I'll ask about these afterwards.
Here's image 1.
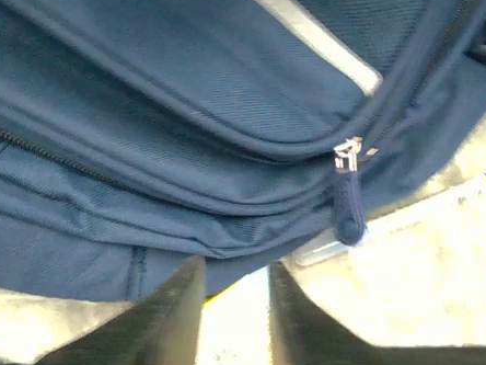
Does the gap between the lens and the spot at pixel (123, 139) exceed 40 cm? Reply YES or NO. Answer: NO.
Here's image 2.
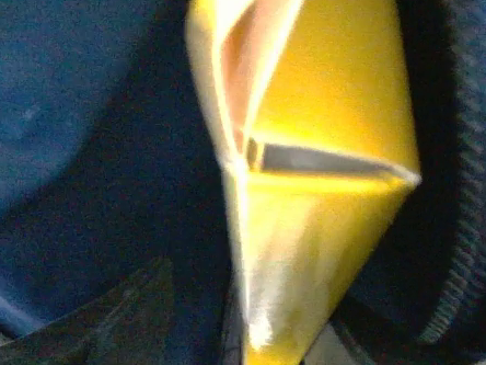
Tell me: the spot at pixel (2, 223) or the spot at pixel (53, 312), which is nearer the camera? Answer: spot at pixel (2, 223)
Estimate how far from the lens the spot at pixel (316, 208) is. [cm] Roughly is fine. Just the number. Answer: 6
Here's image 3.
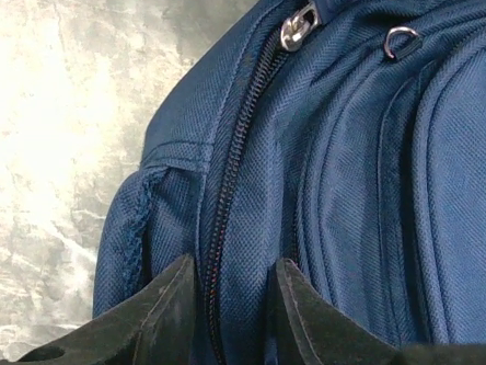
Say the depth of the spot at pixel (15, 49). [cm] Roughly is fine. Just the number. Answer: 17
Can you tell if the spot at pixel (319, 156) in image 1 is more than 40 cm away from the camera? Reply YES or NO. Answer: NO.
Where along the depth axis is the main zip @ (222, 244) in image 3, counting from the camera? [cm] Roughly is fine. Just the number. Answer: 13
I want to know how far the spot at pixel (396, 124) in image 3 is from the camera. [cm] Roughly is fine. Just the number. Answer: 15
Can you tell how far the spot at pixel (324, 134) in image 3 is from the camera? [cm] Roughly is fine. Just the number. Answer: 15
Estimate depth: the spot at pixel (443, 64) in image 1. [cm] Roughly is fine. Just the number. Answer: 23
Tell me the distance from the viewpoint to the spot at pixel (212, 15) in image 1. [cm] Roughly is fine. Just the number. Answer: 17
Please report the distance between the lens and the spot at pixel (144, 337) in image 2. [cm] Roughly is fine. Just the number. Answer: 11
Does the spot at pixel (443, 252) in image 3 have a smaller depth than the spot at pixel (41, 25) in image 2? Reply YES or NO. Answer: NO.
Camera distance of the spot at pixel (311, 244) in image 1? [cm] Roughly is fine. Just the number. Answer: 25
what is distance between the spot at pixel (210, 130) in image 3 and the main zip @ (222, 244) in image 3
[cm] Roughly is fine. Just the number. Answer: 3
